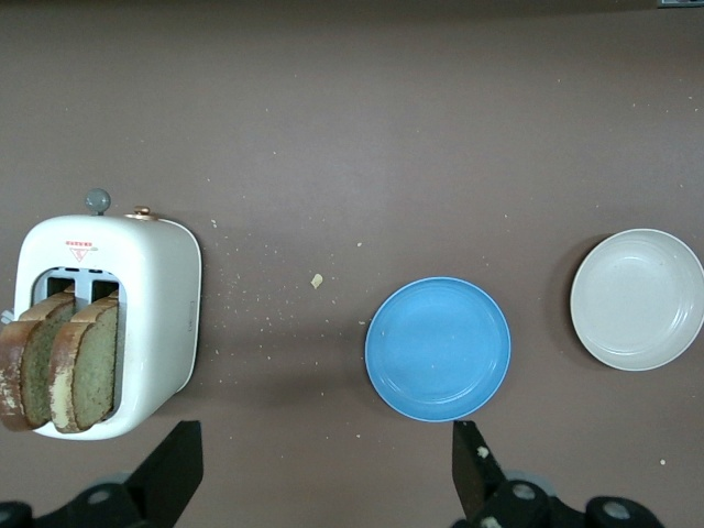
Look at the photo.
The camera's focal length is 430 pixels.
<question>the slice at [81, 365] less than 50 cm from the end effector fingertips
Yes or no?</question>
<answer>Yes.</answer>
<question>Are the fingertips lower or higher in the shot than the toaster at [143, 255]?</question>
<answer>Lower.</answer>
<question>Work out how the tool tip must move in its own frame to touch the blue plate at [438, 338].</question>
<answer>Right by 12.4 cm, then down by 7.1 cm, then forward by 42.0 cm.</answer>
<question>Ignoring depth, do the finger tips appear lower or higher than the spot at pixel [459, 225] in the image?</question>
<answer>Lower.</answer>
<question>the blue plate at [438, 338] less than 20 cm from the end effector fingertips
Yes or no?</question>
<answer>No.</answer>
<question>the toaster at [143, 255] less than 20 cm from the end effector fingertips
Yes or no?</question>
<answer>No.</answer>
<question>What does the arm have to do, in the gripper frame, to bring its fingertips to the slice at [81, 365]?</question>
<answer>Left by 21.8 cm, then down by 3.5 cm, then forward by 18.5 cm.</answer>
